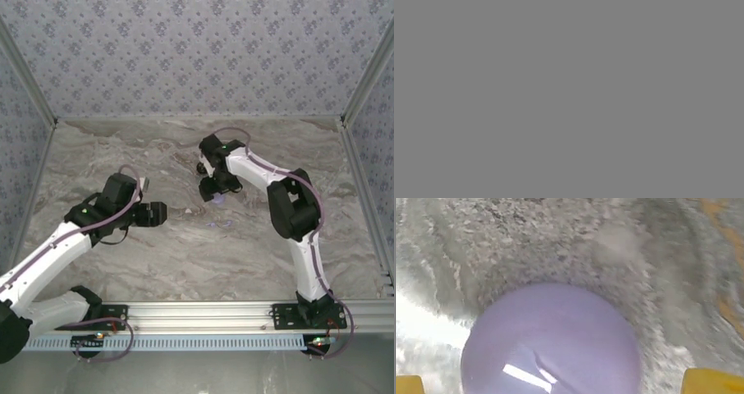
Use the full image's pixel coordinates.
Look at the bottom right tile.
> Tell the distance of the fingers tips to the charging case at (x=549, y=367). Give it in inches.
~0.2 in.
